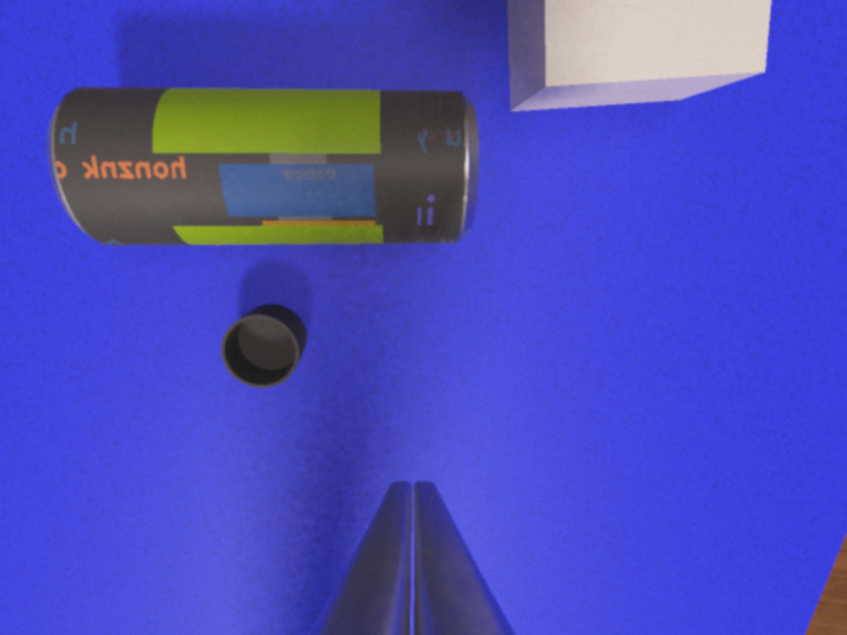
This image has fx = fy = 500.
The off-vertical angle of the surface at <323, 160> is 87°.
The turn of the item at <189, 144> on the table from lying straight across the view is 0°.
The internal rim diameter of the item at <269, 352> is 2.8 cm.
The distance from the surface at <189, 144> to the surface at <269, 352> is 9.5 cm.
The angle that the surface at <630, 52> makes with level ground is 0°.
